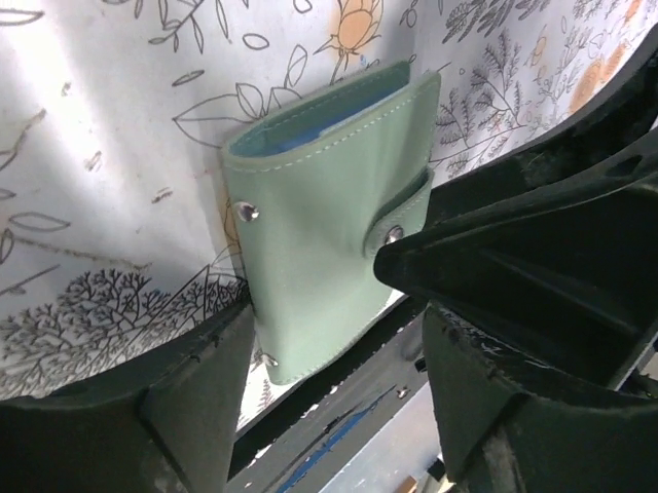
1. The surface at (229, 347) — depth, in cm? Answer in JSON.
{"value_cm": 11.3}
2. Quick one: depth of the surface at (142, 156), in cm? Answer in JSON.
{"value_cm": 9.9}
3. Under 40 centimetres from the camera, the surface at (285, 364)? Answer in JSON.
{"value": true}
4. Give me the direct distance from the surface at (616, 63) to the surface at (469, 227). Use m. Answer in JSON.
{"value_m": 0.275}
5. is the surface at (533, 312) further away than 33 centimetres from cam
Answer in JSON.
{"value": false}
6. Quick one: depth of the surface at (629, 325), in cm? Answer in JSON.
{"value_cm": 11.9}
